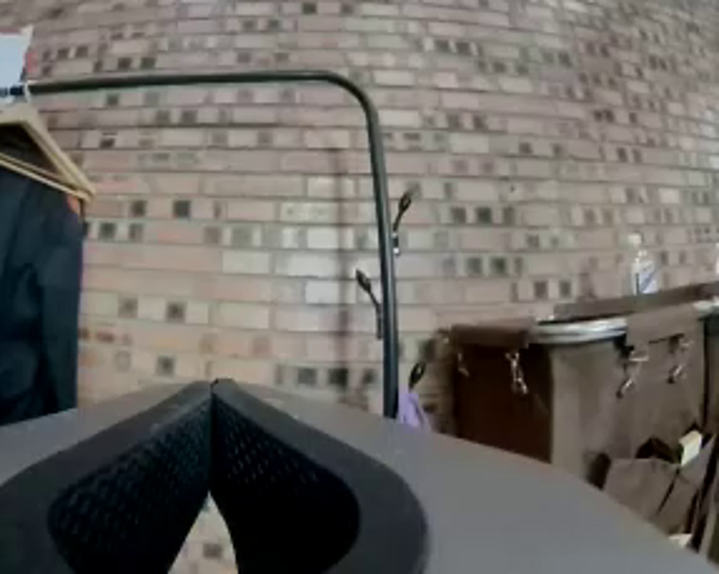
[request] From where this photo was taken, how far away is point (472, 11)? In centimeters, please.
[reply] Roughly 104cm.
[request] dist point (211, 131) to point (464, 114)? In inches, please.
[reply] Approximately 27in.
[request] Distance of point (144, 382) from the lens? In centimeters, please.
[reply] Estimated at 77cm.
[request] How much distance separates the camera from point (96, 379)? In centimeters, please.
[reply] 75cm, roughly.
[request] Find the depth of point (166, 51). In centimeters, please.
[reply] Maybe 81cm.
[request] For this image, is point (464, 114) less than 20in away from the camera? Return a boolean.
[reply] false
